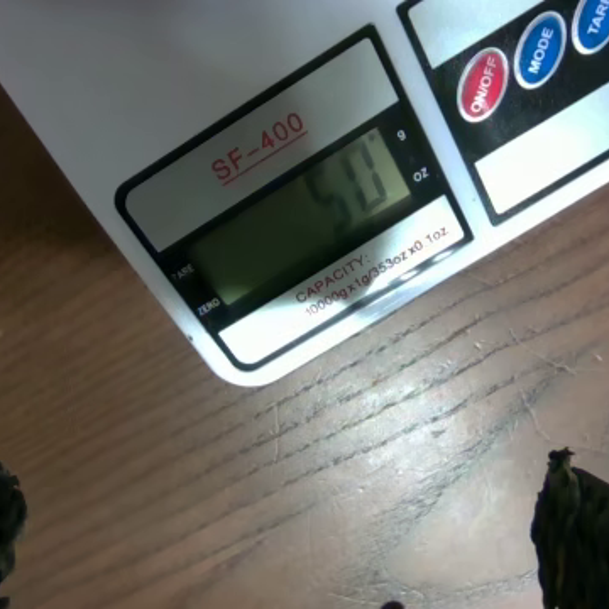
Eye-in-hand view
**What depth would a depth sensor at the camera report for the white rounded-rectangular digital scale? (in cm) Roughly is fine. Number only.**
12

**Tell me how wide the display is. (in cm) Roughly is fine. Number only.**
2

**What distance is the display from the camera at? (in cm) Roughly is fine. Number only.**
13

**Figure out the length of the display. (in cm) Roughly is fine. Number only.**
5

